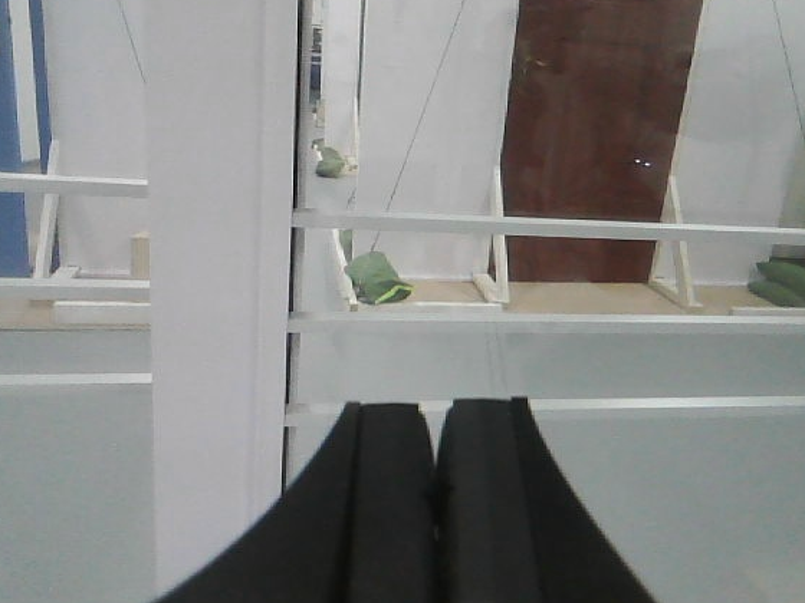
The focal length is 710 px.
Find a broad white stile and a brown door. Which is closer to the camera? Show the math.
Broad white stile: at (220, 243), depth ≈ 41.9 cm
Brown door: at (610, 98), depth ≈ 47.4 cm
Compare the depths: 41.9 < 47.4
Closer to the camera: broad white stile
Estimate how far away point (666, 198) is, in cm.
47.9
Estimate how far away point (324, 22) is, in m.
0.416
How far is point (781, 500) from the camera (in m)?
0.584
